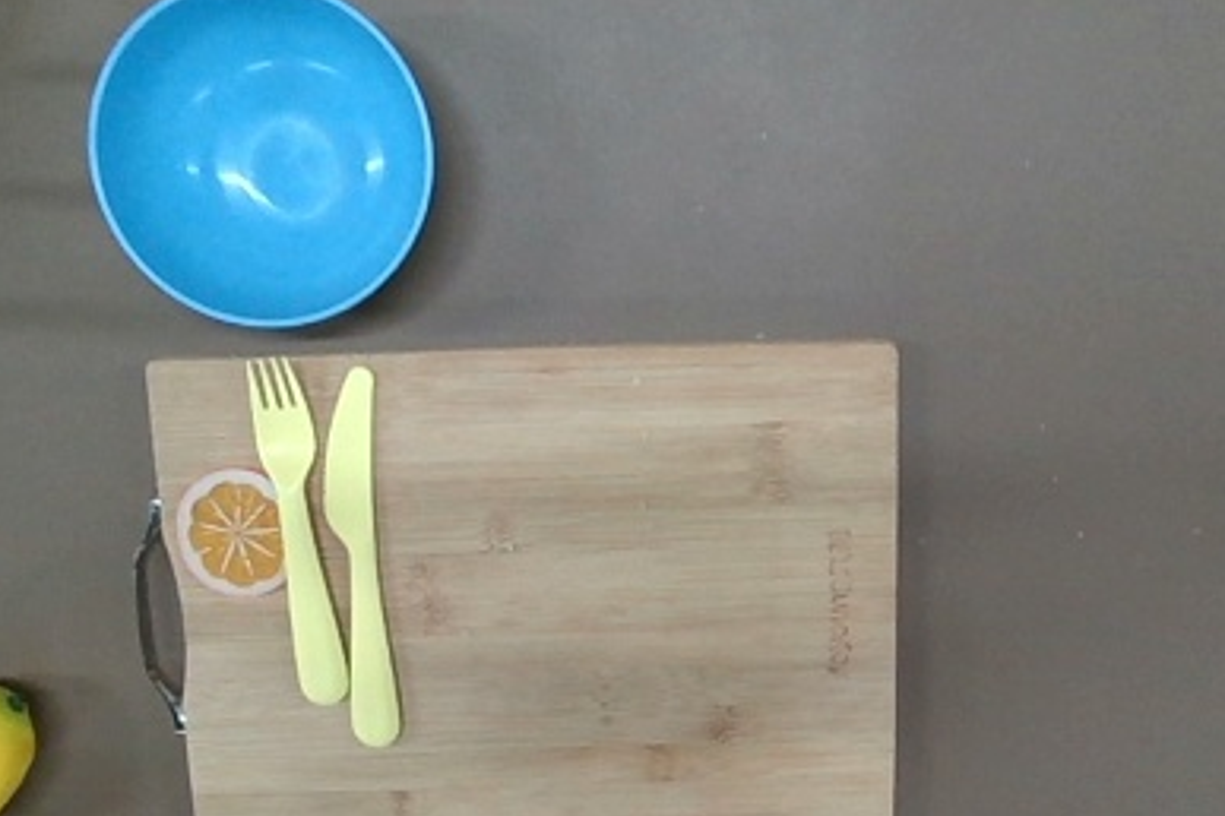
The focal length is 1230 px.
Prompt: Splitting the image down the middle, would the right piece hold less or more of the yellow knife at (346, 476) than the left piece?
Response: Less.

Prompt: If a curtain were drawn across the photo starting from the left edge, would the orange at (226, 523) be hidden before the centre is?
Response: Yes.

